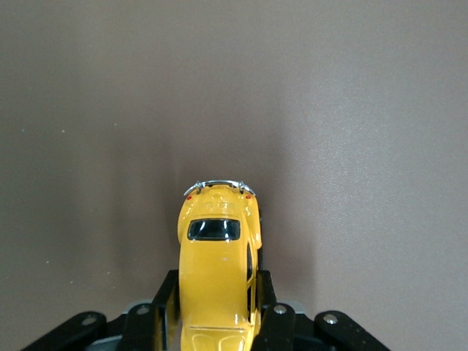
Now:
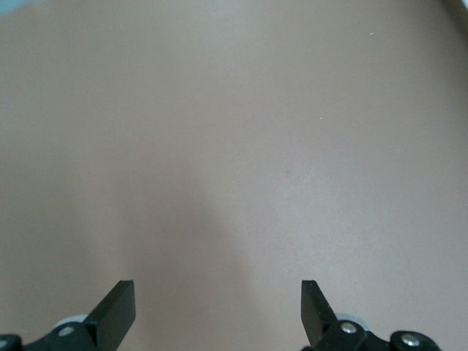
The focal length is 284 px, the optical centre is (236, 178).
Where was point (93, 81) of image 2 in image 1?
out of view
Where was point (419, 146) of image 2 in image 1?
out of view
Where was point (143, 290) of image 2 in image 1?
[101, 75]
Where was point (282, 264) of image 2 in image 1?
[451, 112]
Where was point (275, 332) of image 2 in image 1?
[370, 256]
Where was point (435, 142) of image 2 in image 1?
out of view
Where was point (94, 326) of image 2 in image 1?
on the gripper
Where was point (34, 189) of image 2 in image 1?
out of view
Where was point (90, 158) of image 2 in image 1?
out of view
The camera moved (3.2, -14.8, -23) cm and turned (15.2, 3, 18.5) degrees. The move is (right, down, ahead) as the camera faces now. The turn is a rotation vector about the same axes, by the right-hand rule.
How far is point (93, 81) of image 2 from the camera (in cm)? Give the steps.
Match in image 1: out of view, so can't triangulate
Depth by eye ≈ 47.5 cm
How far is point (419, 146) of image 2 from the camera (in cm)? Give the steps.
Match in image 1: out of view, so can't triangulate
Depth by eye ≈ 40.6 cm
